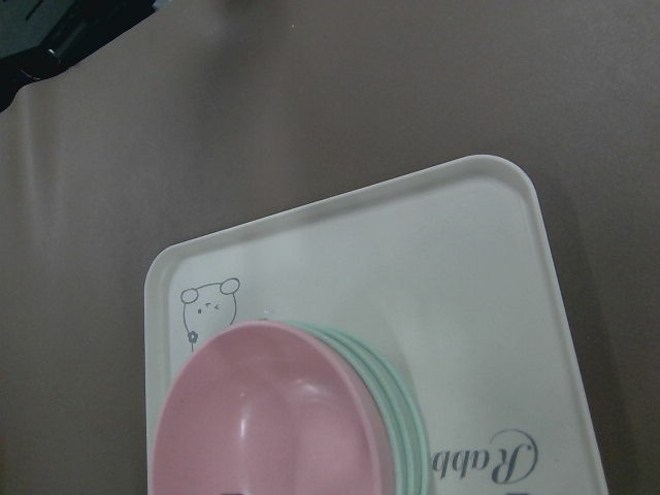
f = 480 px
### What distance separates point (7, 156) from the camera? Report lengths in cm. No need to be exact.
56 cm

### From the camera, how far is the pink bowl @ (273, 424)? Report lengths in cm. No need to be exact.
31 cm

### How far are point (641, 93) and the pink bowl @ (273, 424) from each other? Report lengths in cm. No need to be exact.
29 cm

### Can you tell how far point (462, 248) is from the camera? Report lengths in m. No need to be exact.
0.29 m

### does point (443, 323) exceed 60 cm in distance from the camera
No

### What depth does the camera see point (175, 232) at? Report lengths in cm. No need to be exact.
41 cm

